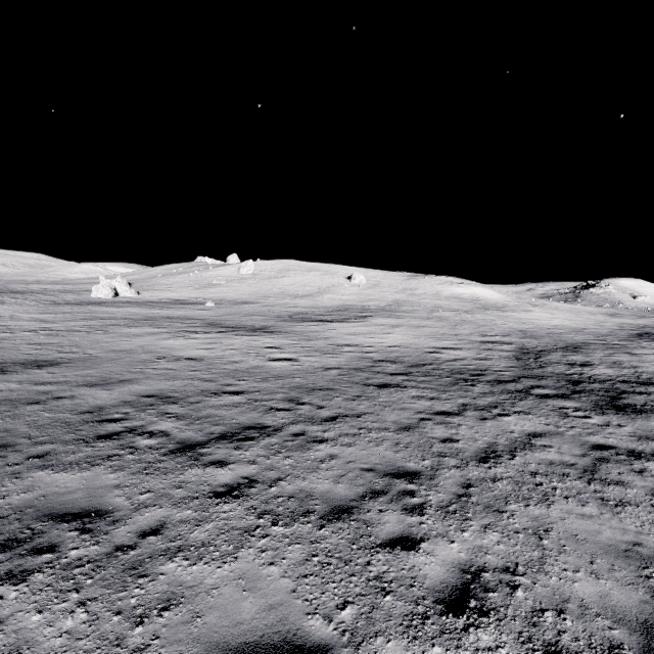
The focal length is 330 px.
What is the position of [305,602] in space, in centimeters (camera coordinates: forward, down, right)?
(408, 343, -27)

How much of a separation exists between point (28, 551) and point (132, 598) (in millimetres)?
1978

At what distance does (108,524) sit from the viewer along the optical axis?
5.24 m

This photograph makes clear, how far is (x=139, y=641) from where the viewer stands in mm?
3570

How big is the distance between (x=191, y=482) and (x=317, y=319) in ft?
91.9

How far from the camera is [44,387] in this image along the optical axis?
1156 cm

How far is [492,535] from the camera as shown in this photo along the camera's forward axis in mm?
5312

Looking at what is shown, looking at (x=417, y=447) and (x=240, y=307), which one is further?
(x=240, y=307)

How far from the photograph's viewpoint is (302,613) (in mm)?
3938

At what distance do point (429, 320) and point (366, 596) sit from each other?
35257mm

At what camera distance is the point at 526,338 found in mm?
28578

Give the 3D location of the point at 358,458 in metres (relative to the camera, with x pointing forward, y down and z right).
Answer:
(7.58, 3.04, 0.72)

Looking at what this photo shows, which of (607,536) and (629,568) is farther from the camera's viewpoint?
(607,536)

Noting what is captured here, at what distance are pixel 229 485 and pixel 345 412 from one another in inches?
186

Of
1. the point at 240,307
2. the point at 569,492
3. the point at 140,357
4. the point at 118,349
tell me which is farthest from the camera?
the point at 240,307

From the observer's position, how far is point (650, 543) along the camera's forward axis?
5.29 m

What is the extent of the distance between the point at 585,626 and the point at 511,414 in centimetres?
745

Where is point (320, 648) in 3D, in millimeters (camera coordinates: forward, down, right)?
(3566, 3505, -72)

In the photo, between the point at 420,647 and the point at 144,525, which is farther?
the point at 144,525

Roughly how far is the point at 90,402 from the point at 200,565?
8256 mm

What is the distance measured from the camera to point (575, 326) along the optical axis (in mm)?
40594

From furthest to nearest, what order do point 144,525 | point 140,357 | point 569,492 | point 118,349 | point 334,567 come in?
1. point 118,349
2. point 140,357
3. point 569,492
4. point 144,525
5. point 334,567

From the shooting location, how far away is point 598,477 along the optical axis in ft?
23.4
